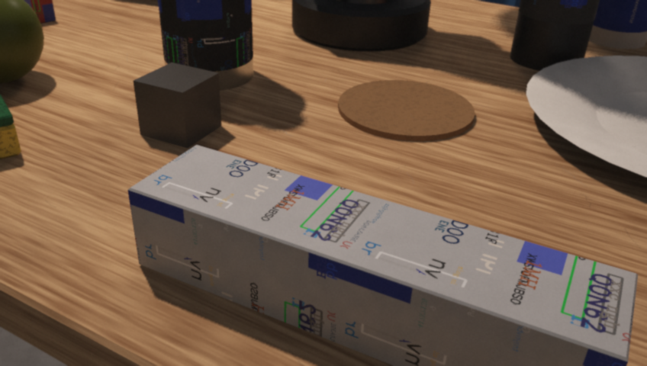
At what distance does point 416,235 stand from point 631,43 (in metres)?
0.436

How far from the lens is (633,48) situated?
22.26 inches

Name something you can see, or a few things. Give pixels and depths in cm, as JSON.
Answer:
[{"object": "cube", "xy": [178, 104], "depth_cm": 35.9}]

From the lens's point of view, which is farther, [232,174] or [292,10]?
[292,10]

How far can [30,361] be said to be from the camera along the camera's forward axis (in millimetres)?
1061

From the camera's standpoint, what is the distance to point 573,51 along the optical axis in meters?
0.498

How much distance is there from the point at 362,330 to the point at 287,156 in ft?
0.524

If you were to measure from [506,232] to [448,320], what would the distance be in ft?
0.371

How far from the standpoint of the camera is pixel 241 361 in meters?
0.230

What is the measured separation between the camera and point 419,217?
0.243m

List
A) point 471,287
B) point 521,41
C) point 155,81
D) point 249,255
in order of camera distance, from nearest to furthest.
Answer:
1. point 471,287
2. point 249,255
3. point 155,81
4. point 521,41

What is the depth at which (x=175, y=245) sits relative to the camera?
10.15 inches

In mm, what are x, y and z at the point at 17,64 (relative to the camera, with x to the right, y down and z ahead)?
(-211, -82, 425)

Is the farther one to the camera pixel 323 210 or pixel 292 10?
pixel 292 10

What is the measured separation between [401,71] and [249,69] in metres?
0.123

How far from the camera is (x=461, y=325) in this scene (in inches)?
8.11

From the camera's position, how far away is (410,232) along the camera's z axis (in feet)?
0.770

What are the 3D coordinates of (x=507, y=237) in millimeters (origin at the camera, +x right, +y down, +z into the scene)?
(70, 21, 234)
